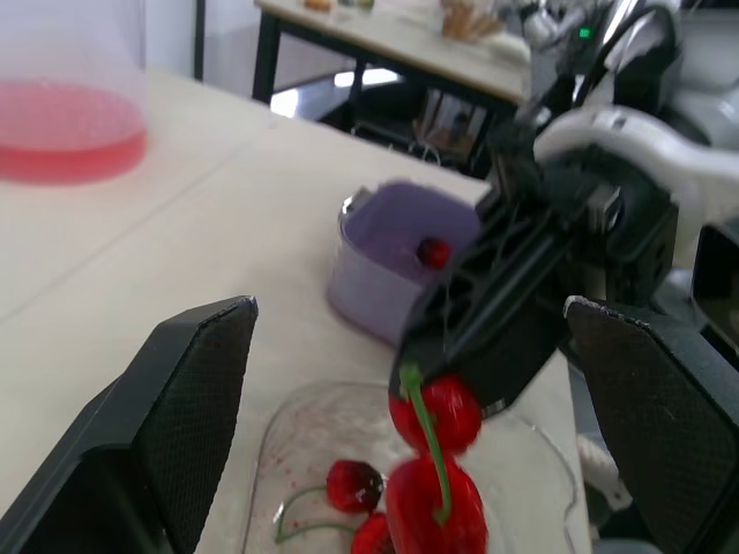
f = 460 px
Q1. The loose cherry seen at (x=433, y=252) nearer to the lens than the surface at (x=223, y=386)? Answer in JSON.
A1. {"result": false}

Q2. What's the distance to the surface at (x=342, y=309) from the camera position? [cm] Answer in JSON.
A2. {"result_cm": 35.2}

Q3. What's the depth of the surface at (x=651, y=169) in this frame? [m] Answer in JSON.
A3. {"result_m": 0.129}

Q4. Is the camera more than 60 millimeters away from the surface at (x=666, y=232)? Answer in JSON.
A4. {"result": true}

